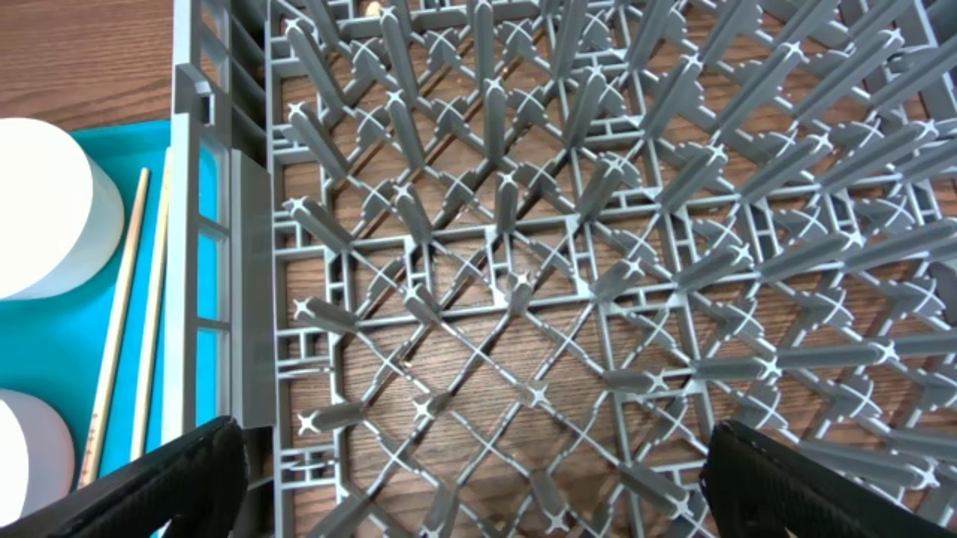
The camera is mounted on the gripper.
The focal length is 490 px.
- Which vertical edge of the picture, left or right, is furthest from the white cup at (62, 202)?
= right
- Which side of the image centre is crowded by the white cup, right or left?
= left
